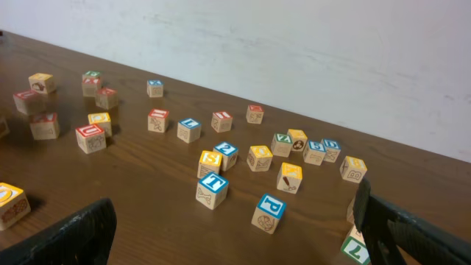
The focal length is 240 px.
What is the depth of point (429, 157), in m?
0.545
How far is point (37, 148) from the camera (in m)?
0.344
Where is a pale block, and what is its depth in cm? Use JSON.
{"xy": [354, 168], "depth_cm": 40.3}
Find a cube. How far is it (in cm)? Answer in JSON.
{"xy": [213, 184], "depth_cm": 30.2}
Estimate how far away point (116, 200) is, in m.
0.292
